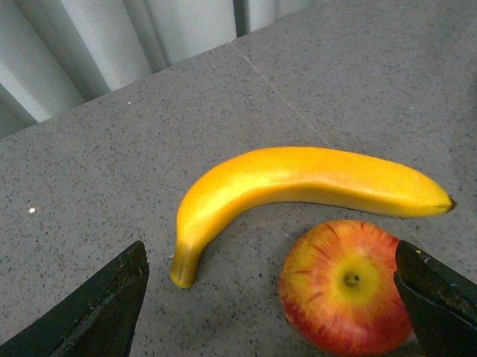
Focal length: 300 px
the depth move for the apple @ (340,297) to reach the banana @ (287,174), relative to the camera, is farther
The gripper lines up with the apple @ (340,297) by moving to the right.
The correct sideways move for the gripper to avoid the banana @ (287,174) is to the left.
